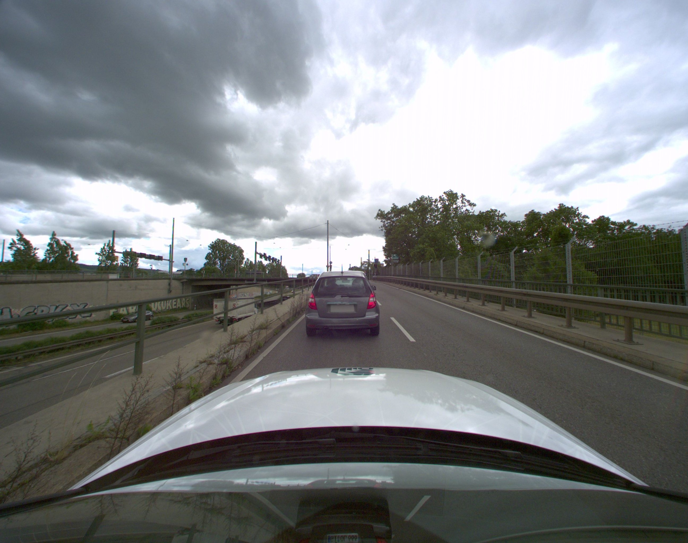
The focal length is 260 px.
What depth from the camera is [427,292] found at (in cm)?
1677

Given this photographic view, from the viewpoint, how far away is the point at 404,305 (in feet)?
38.1

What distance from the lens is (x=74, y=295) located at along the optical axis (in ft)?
106

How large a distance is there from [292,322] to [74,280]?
40883 mm

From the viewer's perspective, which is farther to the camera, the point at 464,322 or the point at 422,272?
the point at 422,272

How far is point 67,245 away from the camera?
4254 centimetres

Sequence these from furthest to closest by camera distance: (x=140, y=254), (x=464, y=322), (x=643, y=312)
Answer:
(x=140, y=254) > (x=464, y=322) > (x=643, y=312)

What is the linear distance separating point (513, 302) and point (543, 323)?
3042 millimetres

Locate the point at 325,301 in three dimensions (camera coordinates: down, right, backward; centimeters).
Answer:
(71, -53, -584)

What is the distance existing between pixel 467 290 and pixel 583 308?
5.67 metres

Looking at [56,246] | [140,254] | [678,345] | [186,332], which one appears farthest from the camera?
[140,254]

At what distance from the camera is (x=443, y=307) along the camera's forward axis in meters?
10.9

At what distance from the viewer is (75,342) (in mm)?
18264

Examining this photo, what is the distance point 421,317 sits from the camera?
8611 mm

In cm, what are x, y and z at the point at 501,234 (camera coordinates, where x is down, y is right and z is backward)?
(-768, 3376, -5678)

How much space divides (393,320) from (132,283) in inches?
1930

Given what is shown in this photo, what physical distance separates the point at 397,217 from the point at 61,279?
162 feet

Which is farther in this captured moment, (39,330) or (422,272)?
(39,330)

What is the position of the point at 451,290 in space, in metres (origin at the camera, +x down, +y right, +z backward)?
(1.19, 6.00, -15.07)

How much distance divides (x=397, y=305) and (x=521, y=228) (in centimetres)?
6933

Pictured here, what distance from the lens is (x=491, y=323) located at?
298 inches

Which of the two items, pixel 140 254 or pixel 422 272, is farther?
pixel 140 254

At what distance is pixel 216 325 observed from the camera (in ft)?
87.7
